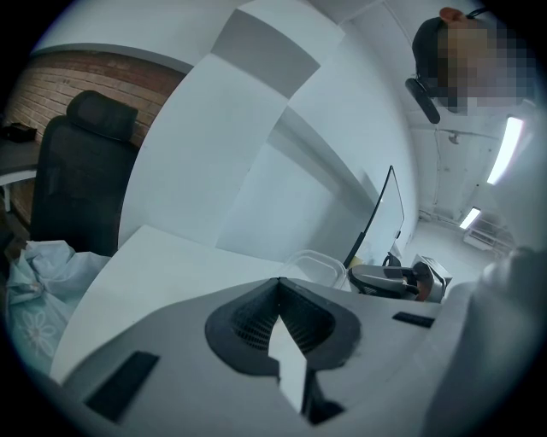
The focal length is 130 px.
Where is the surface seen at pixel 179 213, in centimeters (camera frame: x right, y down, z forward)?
(-35.1, -1.1, 40.8)

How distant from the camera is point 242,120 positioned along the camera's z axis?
40.5 centimetres

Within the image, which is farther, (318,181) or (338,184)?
(338,184)

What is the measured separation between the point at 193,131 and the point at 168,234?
1.247ft

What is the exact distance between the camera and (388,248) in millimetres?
1244

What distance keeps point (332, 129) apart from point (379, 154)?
2.103 feet

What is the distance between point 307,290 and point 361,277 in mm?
119

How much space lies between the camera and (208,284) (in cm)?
30.2

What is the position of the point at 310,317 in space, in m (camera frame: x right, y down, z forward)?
(0.023, 0.064, 0.068)

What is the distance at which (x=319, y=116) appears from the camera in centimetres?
55.1

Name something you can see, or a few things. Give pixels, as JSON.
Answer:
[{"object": "black chair", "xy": [81, 184]}, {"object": "clear tub", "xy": [316, 266]}]

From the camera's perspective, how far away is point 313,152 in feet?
2.528

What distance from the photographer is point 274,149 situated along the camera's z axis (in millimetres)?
667

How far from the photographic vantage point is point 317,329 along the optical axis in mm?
62

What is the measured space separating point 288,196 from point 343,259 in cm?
106.0

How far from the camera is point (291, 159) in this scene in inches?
28.47

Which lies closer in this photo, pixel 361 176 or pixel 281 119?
pixel 281 119

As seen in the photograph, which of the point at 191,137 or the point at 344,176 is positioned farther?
the point at 344,176
